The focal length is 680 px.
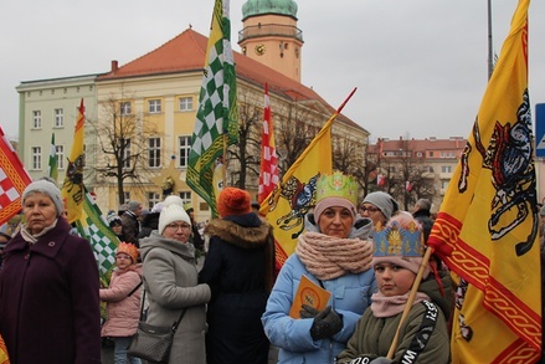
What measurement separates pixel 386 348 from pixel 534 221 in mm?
1224

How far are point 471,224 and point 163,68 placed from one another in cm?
5850

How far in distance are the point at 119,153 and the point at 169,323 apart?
143 feet

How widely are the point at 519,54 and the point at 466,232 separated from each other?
1.01 m

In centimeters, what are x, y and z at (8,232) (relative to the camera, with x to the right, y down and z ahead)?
(-524, 101, 1327)

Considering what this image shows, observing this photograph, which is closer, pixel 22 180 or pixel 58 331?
pixel 58 331

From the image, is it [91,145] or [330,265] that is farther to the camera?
[91,145]

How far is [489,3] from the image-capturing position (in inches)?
657

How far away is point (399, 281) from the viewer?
10.7 ft

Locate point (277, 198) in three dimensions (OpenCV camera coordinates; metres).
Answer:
(0.05, 0.18, 7.49)

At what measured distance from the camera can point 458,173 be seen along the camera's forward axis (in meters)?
3.64

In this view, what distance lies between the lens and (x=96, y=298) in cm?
392

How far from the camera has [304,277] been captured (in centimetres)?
369

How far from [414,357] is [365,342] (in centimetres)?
30

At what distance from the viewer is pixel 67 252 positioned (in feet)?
12.8

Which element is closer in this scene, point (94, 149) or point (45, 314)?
point (45, 314)

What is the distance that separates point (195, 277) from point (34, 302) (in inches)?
62.6

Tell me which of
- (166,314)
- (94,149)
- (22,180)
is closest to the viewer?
(166,314)

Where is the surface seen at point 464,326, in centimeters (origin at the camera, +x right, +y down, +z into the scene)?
(105, 79, 376)

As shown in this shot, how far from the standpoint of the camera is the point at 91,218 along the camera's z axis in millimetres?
10089

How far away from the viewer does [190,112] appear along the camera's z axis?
58906 millimetres

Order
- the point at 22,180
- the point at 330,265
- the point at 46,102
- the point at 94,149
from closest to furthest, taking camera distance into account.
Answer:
the point at 330,265 < the point at 22,180 < the point at 94,149 < the point at 46,102

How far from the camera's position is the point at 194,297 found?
16.1 ft
